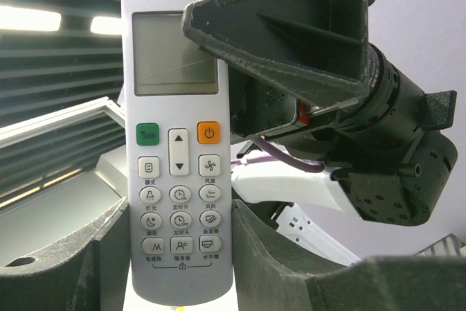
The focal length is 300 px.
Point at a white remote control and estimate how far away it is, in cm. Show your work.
Location: (175, 77)
Endpoints: (127, 154), (229, 149)
Size in pixels = sqrt((229 - 127)^2 + (154 - 149)^2) = 102 px
Actual size: about 4.3 cm
Depth = focal length * actual size / size in pixels = 300 * 4.3 / 102 = 12.6 cm
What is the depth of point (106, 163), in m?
4.213
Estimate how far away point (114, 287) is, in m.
0.099
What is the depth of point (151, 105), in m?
0.127
